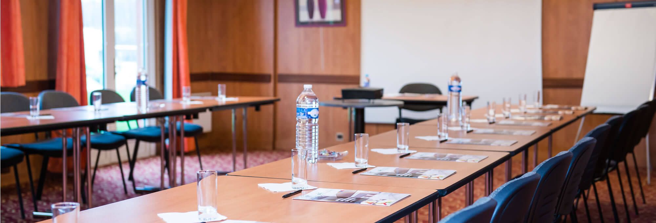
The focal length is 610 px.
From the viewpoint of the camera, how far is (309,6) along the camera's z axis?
296 inches

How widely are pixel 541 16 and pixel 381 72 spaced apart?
76.0 inches

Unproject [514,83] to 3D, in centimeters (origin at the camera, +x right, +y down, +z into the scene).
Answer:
(209, -31, 680)

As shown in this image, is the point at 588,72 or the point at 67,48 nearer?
the point at 67,48

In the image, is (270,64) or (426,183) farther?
(270,64)

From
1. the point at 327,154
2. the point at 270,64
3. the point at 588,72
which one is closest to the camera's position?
the point at 327,154

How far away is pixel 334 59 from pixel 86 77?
300 cm

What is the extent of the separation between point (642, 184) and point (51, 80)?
5499mm

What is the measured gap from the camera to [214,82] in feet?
26.0

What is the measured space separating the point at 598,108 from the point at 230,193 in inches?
213

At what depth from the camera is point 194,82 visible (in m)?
7.58

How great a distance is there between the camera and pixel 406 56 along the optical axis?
7.27 m

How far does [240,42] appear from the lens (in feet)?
25.7

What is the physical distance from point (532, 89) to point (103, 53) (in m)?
4.58

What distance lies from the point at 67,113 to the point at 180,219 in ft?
9.25

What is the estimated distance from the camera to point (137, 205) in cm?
169

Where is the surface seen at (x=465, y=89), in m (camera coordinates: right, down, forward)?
(1.60, -0.25, 7.04)

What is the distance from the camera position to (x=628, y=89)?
245 inches

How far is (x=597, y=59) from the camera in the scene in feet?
20.8

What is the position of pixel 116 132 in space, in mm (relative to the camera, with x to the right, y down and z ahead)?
(-1783, 179, 5129)

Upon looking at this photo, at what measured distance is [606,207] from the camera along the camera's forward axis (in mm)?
4617

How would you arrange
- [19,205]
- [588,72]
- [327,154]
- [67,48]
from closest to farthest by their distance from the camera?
1. [327,154]
2. [19,205]
3. [67,48]
4. [588,72]
